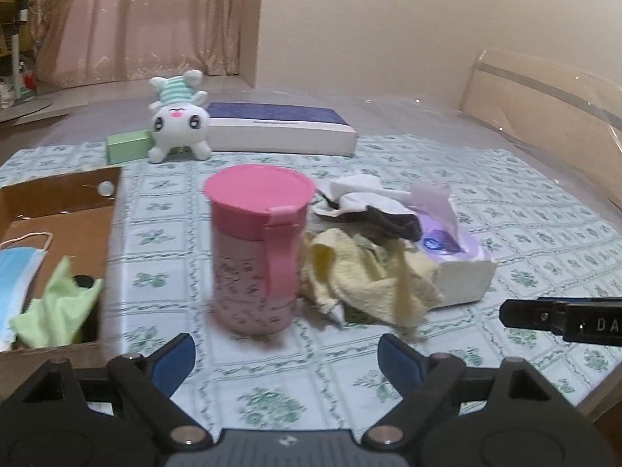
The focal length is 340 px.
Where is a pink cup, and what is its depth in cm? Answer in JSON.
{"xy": [258, 253], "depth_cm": 26.0}
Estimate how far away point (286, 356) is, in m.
0.294
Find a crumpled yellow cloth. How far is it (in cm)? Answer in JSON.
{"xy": [364, 282], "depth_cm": 32.5}
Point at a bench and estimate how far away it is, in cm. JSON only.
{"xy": [522, 224], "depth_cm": 56.6}
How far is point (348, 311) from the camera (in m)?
0.342
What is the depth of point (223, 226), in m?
0.258
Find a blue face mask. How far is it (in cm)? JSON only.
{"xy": [10, 282], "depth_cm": 28.3}
